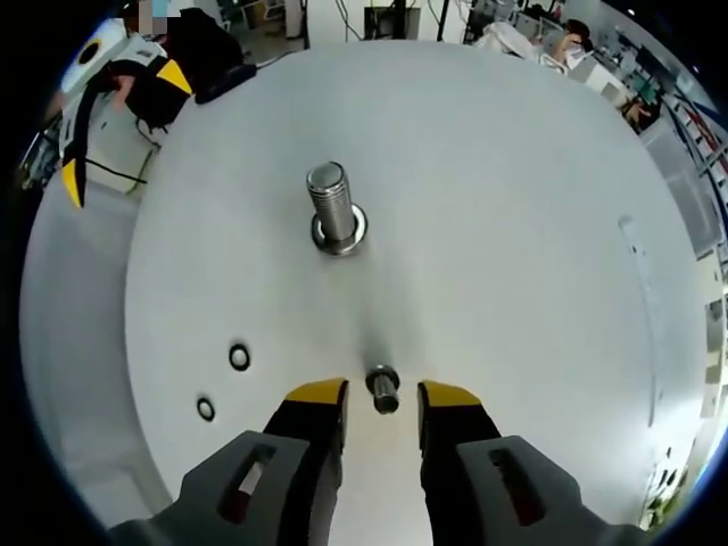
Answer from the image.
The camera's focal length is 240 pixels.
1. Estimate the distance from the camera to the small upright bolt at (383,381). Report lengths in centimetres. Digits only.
12.4
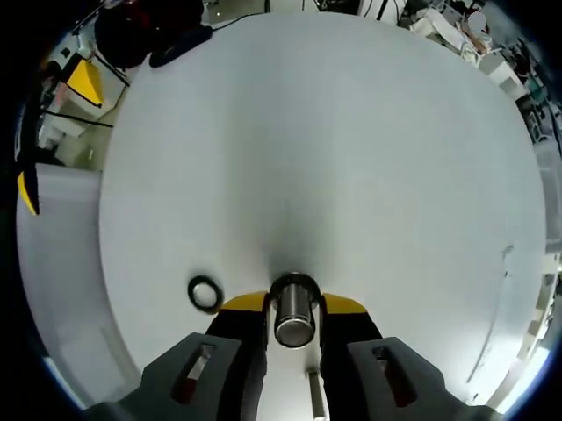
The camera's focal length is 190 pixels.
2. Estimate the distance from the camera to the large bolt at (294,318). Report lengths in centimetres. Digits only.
7.2
